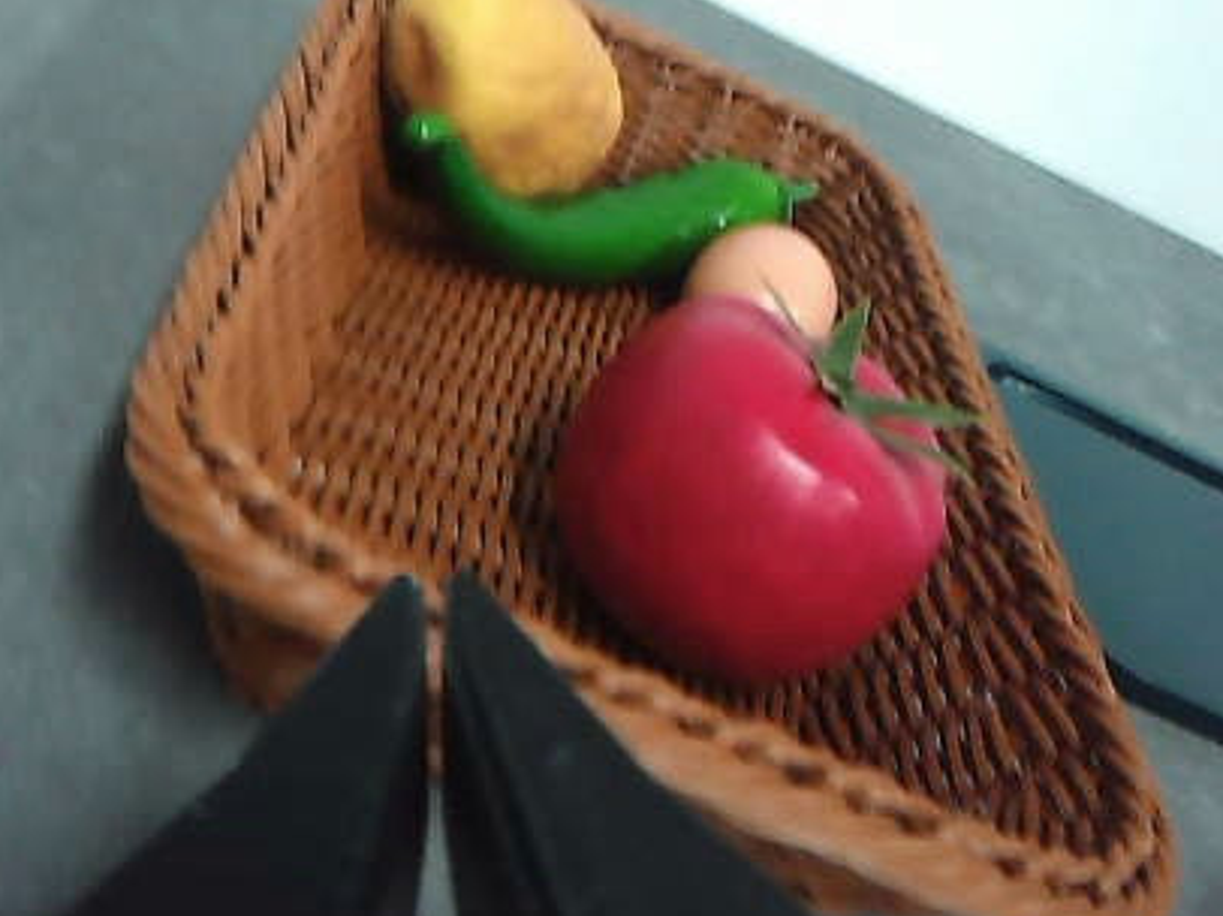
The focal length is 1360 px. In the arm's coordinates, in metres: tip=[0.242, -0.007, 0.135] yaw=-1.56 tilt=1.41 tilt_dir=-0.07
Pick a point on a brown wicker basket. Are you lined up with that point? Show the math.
Brown wicker basket: at (356, 396)
Where the gripper would land if it went straight down: below the image
Error right in the image ≈ 0.026 m
Error up in the image ≈ 0.173 m
Image right, in the arm's axes = (cos(yaw), sin(yaw)) = (cos(-1.56), sin(-1.56)) = (0.011, -1.000)
Image up, in the arm's axes = (-sin(yaw), cos(yaw)) = (1.000, 0.011)
Move = error right × image right + error up × image up = 0.026 × (0.011, -1.000) + 0.173 × (1.000, 0.011) = (0.173, -0.024) m
Target = tip + move = (0.242, -0.007) + (0.173, -0.024) = (0.415, -0.031) m
Length of the move = √(0.173² + (-0.024)²) = 0.175 m
Lined up (within 0.02 m)? 0.175 ≥ 0.02, so no
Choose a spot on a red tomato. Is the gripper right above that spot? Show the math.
Red tomato: at (745, 525)
Where the gripper would land if it went straight down: below the image
Error right in the image ≈ 0.087 m
Error up in the image ≈ 0.107 m
Image right, in the arm's axes = (cos(yaw), sin(yaw)) = (cos(-1.56), sin(-1.56)) = (0.011, -1.000)
Image up, in the arm's axes = (-sin(yaw), cos(yaw)) = (1.000, 0.011)
Move = error right × image right + error up × image up = 0.087 × (0.011, -1.000) + 0.107 × (1.000, 0.011) = (0.108, -0.086) m
Target = tip + move = (0.242, -0.007) + (0.108, -0.086) = (0.350, -0.093) m
Length of the move = √(0.108² + (-0.086)²) = 0.138 m
Lined up (within 0.02 m)? 0.138 ≥ 0.02, so no
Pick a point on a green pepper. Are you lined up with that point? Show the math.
Green pepper: at (637, 230)
Where the gripper would land if it went straight down: below the image
Error right in the image ≈ 0.095 m
Error up in the image ≈ 0.255 m
Image right, in the arm's axes = (cos(yaw), sin(yaw)) = (cos(-1.56), sin(-1.56)) = (0.011, -1.000)
Image up, in the arm's axes = (-sin(yaw), cos(yaw)) = (1.000, 0.011)
Move = error right × image right + error up × image up = 0.095 × (0.011, -1.000) + 0.255 × (1.000, 0.011) = (0.256, -0.092) m
Target = tip + move = (0.242, -0.007) + (0.256, -0.092) = (0.498, -0.099) m
Length of the move = √(0.256² + (-0.092)²) = 0.272 m
Lined up (within 0.02 m)? 0.272 ≥ 0.02, so no
